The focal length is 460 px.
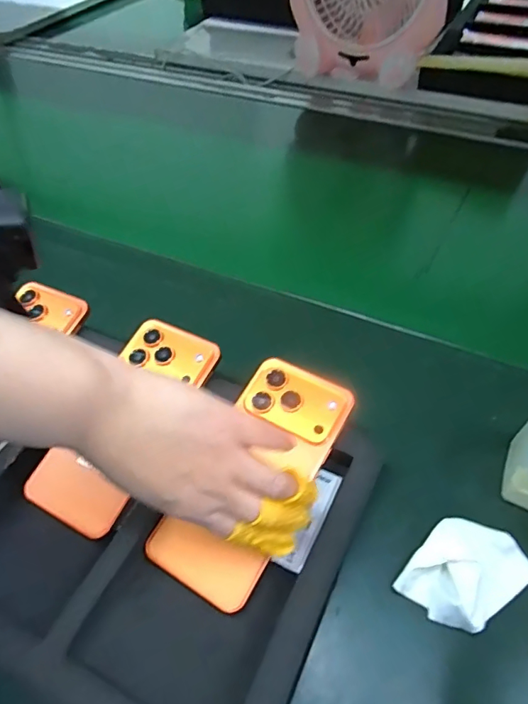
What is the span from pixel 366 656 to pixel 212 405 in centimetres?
17.9

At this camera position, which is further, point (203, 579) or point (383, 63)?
point (383, 63)

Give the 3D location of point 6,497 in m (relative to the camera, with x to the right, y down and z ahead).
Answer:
(-0.181, 0.103, 0.319)

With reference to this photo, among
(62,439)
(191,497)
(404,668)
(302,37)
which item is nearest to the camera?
(62,439)

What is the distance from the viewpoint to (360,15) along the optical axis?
0.725 metres

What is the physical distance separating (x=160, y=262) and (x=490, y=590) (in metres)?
0.419

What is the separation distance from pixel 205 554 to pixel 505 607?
0.187 meters

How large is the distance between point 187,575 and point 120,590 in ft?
0.142

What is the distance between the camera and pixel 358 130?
2.591 ft

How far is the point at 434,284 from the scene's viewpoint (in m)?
1.397

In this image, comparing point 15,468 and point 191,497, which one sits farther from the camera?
point 15,468

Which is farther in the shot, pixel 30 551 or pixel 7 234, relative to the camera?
pixel 30 551

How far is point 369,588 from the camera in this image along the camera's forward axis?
28.8cm

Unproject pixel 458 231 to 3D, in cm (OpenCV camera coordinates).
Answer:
(54.2, -33.4, 131.6)

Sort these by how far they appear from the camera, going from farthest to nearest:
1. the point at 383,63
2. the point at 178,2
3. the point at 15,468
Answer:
1. the point at 178,2
2. the point at 383,63
3. the point at 15,468

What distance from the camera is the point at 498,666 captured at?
0.831 ft

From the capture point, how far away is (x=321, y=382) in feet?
1.098

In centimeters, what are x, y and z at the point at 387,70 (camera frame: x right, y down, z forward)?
(18.5, -41.8, 71.7)

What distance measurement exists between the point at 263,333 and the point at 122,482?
26.3 centimetres

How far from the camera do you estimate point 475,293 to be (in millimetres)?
1336

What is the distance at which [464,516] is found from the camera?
304mm

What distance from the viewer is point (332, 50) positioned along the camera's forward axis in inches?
28.82

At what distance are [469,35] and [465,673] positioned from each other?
0.949m
